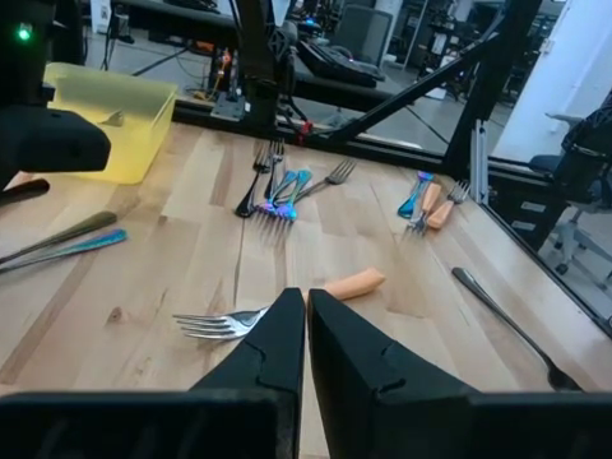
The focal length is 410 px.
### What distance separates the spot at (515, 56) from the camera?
687 mm

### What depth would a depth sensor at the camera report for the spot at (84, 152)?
248 mm

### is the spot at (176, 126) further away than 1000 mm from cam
nope

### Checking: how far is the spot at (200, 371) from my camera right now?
263 mm

